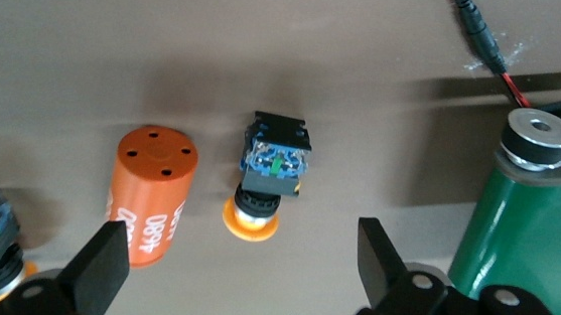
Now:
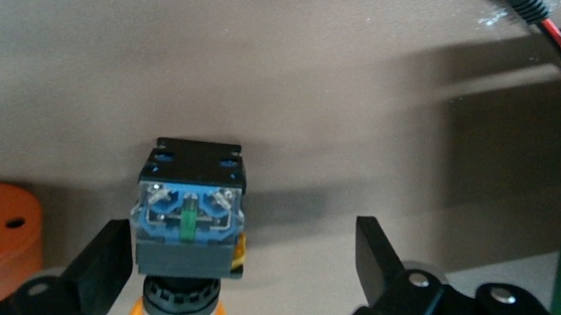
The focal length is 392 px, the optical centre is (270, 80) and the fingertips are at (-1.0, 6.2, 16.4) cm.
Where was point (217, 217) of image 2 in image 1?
[292, 164]
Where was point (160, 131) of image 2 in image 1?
[257, 107]
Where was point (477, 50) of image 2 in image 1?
[460, 82]
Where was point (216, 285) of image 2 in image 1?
[279, 198]
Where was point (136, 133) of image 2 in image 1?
[243, 107]
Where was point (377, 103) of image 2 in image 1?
[391, 105]
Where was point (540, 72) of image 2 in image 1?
[495, 98]
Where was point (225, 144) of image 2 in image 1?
[295, 119]
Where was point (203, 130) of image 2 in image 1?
[283, 109]
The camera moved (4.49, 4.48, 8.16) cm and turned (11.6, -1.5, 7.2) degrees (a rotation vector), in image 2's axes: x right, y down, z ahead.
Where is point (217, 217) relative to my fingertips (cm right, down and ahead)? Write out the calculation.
Match in image 1: (292, 164)
Lens distortion: small
Corrected for the turn = (292, 164) rotated by (-11.6, 1.5, -7.2) degrees = (320, 248)
Disparity in x = 320 - 217 = 103 px
Pixels from centre = 320 - 270 = 50 px
Depth = (focal length * move right - pixels from centre * move ahead) / disparity = (392 * 4.49 - 50 * 8.16) / 103 = (1760.08 - 408) / 103 = 1352.08 / 103 = 13.1 cm
Right of the camera = (x - centre x) * depth / focal length = (217 - 270) * 13.1 / 392 = -1.8 cm
Down from the camera = (y - centre y) * depth / focal length = (217 - 80) * 13.1 / 392 = 4.6 cm
Offset = (right, down, depth) - fingertips = (-1.8, 4.6, 13.1) - (-1.0, 6.2, 16.4) = (-0.8, -1.6, -3.3) cm
Between the fingers? no
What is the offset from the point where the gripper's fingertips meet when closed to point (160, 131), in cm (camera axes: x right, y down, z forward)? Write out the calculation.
Match in image 1: (257, 107)
Lens distortion: small
Corrected for the turn = (257, 107) rotated by (-11.6, 1.5, -7.2) degrees = (276, 190)
Disparity in x = 276 - 160 = 116 px
Pixels from centre = 276 - 270 = 6 px
Depth = (focal length * move right - pixels from centre * move ahead) / disparity = (392 * 4.49 - 6 * 8.16) / 116 = (1760.08 - 48.96) / 116 = 1711.12 / 116 = 14.8 cm
Right of the camera = (x - centre x) * depth / focal length = (160 - 270) * 14.8 / 392 = -4.2 cm
Down from the camera = (y - centre y) * depth / focal length = (131 - 80) * 14.8 / 392 = 1.9 cm
Offset = (right, down, depth) - fingertips = (-4.2, 1.9, 14.8) - (-1.0, 6.2, 16.4) = (-3.2, -4.3, -1.6) cm
Between the fingers? no
